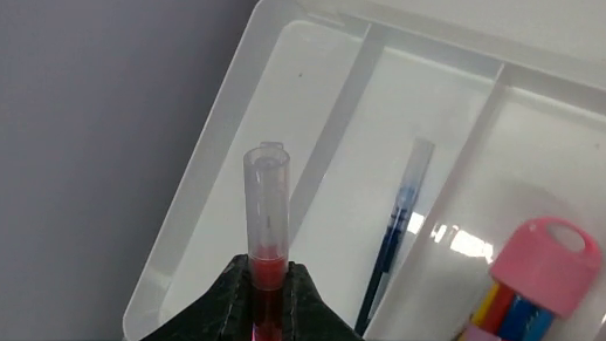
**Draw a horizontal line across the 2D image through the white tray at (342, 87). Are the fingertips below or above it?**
below

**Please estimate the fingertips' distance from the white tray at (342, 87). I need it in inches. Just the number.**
7.2

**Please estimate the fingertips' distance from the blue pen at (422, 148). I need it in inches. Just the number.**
6.7

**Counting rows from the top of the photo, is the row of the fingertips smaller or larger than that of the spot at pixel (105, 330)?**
smaller

